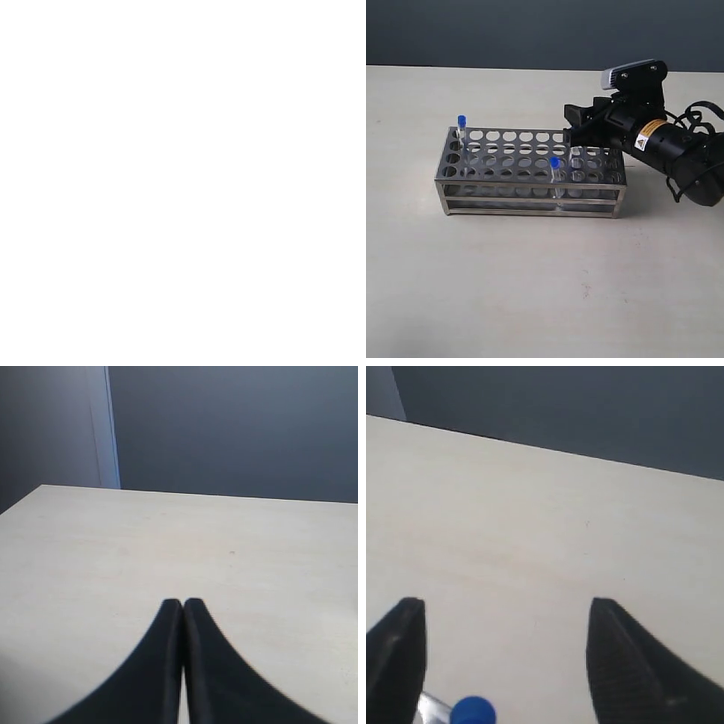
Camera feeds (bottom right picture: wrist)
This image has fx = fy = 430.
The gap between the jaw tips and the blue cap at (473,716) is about 2.4 cm.
